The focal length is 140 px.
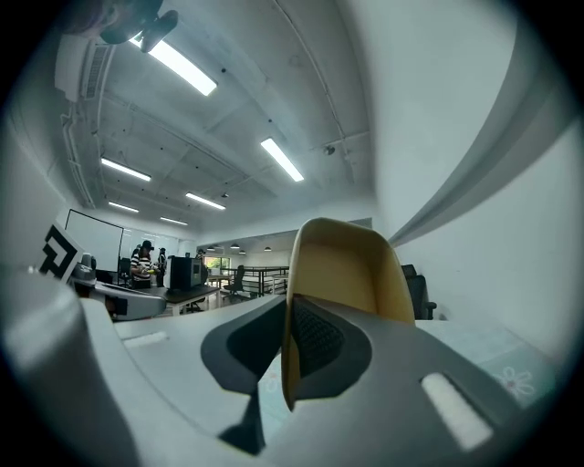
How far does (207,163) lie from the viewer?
3.03 meters

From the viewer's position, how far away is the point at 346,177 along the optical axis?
3.27 metres

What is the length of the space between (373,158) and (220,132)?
287.9cm

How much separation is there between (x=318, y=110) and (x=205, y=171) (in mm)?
3254

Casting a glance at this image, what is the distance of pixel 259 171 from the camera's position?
10.750ft

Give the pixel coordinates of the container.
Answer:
(351, 265)

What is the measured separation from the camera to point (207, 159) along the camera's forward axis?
2.87 meters

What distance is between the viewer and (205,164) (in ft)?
10.00

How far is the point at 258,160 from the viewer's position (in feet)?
9.70

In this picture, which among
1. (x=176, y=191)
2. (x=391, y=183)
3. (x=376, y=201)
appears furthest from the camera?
(x=176, y=191)

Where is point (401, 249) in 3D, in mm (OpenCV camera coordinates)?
(1862, 323, 1968)

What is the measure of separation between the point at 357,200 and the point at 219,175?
12.687 ft

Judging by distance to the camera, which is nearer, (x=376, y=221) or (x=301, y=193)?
(x=376, y=221)

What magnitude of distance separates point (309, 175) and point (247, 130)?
1.76 meters

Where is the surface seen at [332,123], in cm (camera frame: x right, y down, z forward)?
(64.6, -170.7, 183.0)

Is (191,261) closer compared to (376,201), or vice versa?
(191,261)

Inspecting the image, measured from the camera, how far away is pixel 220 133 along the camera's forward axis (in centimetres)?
212.0

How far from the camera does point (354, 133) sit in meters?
1.89
